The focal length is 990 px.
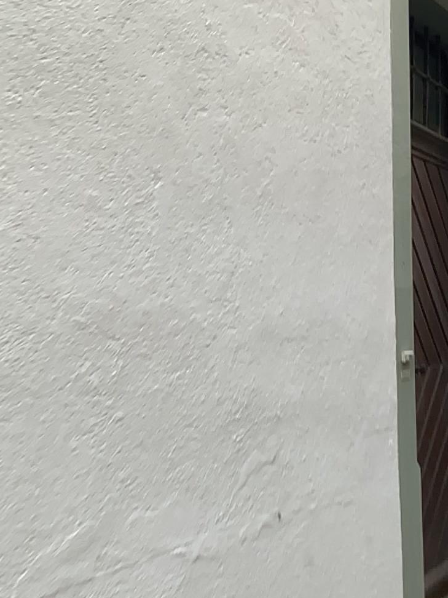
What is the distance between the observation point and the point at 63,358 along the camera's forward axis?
6.82ft

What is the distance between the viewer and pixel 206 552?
2.54 m

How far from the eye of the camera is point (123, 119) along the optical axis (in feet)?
7.54

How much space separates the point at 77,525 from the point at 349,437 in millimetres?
1435

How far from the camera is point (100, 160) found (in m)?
2.22

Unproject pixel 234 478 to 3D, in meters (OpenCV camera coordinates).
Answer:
(0.03, 0.49, 2.67)

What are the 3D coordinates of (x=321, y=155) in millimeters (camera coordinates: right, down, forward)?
(314, -460, 3207)

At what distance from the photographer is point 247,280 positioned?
109 inches

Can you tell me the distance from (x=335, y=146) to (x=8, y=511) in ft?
6.06

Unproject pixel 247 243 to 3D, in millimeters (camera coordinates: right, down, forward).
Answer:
(67, -155, 2783)

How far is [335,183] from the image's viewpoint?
10.8 ft

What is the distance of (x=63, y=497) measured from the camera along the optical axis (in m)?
2.06

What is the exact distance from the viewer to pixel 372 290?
3520 millimetres

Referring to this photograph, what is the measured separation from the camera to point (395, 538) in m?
3.63
